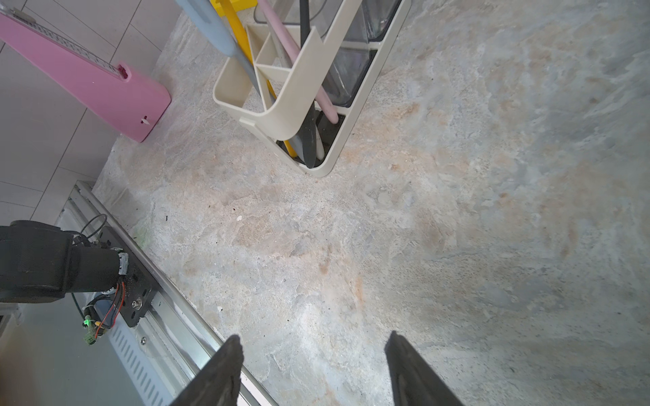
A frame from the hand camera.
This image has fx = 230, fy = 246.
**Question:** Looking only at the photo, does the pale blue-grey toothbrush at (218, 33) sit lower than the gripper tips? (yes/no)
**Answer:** no

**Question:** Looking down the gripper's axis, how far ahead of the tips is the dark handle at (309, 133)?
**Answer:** approx. 170 millimetres

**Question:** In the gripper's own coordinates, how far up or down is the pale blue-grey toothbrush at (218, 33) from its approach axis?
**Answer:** up 127 millimetres

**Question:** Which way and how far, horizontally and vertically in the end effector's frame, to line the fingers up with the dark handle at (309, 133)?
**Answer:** left 8 millimetres / up 55 millimetres

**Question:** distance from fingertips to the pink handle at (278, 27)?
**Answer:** approx. 209 millimetres

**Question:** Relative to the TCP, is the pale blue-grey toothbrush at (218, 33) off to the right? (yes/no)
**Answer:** no

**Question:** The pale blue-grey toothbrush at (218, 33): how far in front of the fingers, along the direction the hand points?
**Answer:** approx. 154 millimetres

